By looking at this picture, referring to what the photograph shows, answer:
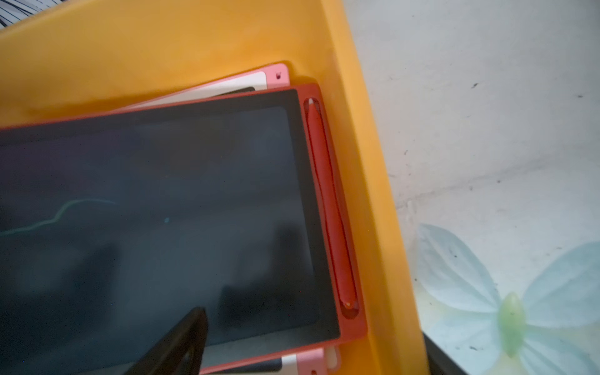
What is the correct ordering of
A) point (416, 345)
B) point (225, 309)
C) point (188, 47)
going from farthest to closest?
point (188, 47), point (225, 309), point (416, 345)

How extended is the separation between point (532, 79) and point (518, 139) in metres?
0.04

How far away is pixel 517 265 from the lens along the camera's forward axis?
125 millimetres

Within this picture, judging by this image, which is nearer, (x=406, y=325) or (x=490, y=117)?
(x=406, y=325)

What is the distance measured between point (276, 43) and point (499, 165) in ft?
0.52

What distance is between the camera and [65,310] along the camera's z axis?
0.364 ft

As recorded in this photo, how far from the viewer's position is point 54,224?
0.12m

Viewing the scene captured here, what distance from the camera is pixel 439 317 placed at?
0.424 ft

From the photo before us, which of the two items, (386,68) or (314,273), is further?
(386,68)

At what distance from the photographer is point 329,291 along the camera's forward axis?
0.11 metres

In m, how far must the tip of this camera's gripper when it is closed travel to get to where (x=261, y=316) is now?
0.03

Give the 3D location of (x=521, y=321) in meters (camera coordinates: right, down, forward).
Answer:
(0.132, 0.068, 0.122)

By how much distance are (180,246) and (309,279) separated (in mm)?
73

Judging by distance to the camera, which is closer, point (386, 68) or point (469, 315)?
point (469, 315)

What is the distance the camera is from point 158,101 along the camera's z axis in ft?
0.50

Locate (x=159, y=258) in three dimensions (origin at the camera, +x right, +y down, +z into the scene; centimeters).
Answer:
(-7.5, 3.2, 11.6)

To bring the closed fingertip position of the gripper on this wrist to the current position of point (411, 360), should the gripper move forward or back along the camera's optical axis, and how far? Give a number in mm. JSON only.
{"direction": "back", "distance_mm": 32}

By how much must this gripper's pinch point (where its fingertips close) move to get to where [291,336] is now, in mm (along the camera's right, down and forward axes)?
(-2, 17, 14)

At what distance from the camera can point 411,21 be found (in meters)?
0.16

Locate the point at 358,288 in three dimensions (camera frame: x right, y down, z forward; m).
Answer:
(0.034, 0.046, 0.111)

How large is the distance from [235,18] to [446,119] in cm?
14.6

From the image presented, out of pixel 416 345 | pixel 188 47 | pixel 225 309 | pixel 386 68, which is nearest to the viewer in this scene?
pixel 416 345

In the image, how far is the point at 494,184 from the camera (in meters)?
0.13

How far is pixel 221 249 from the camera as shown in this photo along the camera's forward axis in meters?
0.12

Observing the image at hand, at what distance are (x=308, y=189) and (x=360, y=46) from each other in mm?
117

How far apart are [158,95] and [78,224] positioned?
94 millimetres

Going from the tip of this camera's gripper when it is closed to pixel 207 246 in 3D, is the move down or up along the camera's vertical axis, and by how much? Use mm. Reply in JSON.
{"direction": "up", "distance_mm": 25}
